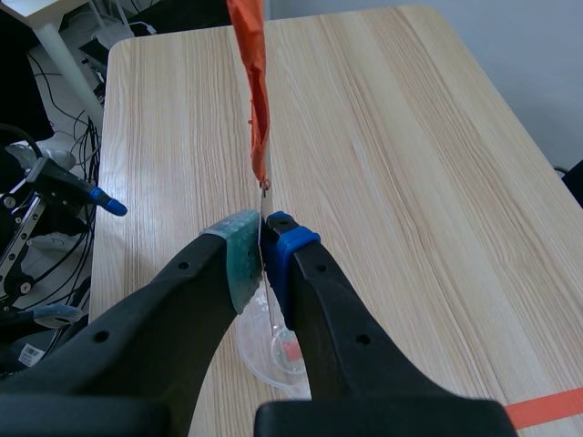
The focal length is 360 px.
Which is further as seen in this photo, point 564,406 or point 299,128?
point 299,128

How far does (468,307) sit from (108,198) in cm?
38.8

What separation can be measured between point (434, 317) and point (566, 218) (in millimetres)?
228

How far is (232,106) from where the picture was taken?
54.8cm

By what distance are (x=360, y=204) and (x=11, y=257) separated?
1.219ft

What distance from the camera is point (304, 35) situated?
638 mm

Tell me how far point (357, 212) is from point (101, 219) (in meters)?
0.324

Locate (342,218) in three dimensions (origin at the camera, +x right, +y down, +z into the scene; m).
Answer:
(0.057, 0.002, 0.449)

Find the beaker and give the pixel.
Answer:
[272, 350]

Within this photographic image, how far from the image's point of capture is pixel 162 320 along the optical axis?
0.072 metres

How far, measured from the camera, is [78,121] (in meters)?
1.380

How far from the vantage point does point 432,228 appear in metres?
0.440

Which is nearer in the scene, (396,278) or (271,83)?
(396,278)

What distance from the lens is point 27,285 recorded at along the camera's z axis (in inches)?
13.22

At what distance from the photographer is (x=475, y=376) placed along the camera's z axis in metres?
0.355

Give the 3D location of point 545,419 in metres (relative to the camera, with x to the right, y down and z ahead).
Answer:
(0.236, 0.193, 0.334)

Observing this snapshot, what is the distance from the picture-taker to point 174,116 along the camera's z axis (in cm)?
53.8

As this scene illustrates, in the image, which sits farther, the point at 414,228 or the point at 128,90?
the point at 128,90
